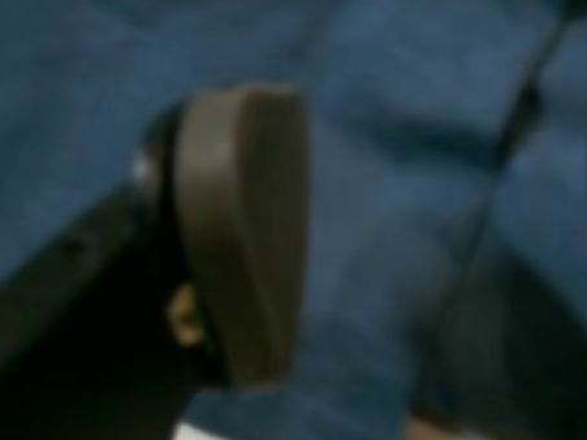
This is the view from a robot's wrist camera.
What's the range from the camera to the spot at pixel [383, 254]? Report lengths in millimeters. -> Approx. 151 mm
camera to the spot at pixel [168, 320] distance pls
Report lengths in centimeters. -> Approx. 9.2 cm
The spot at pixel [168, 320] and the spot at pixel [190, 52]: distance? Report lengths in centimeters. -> Approx. 10.0 cm
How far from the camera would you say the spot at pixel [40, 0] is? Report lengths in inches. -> Approx. 7.4 in
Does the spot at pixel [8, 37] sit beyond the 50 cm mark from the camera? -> No
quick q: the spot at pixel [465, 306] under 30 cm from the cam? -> Yes
